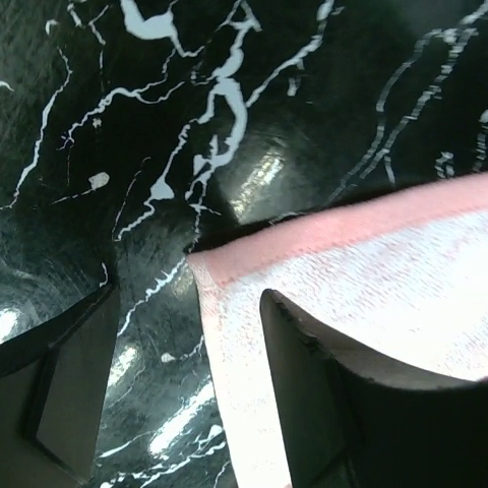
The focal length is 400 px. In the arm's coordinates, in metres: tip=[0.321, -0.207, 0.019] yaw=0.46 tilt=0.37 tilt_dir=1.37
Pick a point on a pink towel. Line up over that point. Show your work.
Pink towel: at (411, 269)
Where the gripper would land: (183, 281)
Gap right in the image ~ 0.104 m
Gap up in the image ~ -0.006 m, ignoring height (the point only appears above the landing spot because of the viewpoint)
Image right, in the arm's axes = (cos(yaw), sin(yaw)) = (cos(0.46), sin(0.46)) = (0.896, 0.444)
Image up, in the arm's axes = (-sin(yaw), cos(yaw)) = (-0.444, 0.896)
Move = gap right * image right + gap up * image up = 0.104 * (0.896, 0.444) + (-0.006) * (-0.444, 0.896) = (0.096, 0.041) m
New position = tip + move = (0.321, -0.207) + (0.096, 0.041) = (0.417, -0.166) m
Length of the move = sqrt(0.096**2 + 0.041**2) = 0.104 m
Lined up before moving (within 0.02 m)? 0.104 >= 0.02, so no
